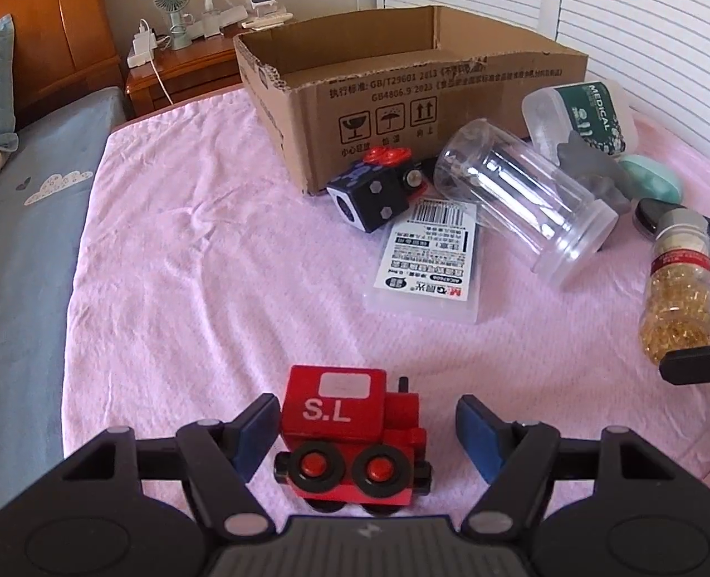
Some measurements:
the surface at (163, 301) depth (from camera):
22 centimetres
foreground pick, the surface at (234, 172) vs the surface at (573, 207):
The surface at (573, 207)
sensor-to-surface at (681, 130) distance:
46 centimetres
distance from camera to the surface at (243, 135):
35 centimetres
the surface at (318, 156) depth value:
25 centimetres
